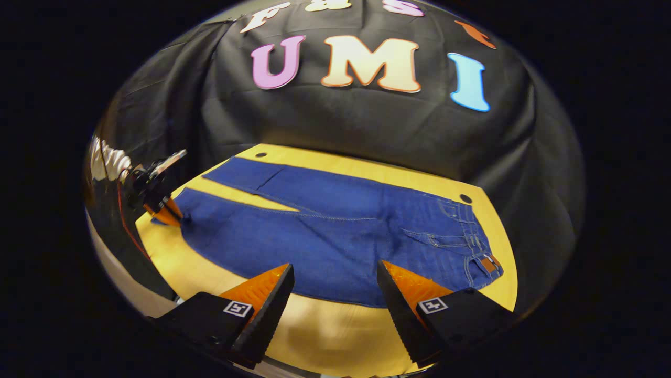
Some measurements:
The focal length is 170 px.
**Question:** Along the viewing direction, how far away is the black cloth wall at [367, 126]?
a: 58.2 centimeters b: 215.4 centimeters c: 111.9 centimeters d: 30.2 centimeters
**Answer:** a: 58.2 centimeters

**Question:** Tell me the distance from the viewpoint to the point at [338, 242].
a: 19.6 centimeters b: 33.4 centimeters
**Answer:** b: 33.4 centimeters

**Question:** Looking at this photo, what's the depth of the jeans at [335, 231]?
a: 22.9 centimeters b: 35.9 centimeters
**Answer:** b: 35.9 centimeters

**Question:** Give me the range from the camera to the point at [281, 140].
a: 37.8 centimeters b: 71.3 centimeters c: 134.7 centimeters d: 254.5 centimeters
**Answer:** b: 71.3 centimeters

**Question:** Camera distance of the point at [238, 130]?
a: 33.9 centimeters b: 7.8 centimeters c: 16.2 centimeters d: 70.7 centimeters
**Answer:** d: 70.7 centimeters

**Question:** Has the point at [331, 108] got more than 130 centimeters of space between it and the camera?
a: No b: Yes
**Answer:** a: No

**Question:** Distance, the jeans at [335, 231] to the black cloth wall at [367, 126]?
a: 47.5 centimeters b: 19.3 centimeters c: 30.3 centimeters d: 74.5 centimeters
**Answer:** a: 47.5 centimeters

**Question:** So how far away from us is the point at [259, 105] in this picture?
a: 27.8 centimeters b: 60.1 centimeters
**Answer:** b: 60.1 centimeters

